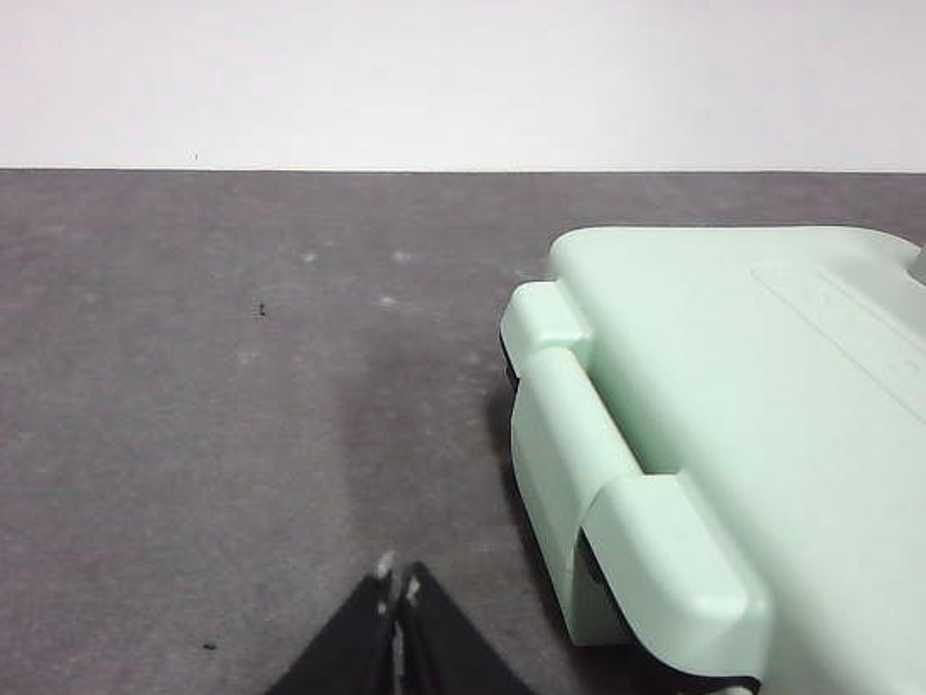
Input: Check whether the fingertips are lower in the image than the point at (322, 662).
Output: no
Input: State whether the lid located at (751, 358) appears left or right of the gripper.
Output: right
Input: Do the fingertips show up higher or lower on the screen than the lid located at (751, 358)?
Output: lower
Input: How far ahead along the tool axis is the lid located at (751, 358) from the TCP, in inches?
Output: approx. 5.0 in
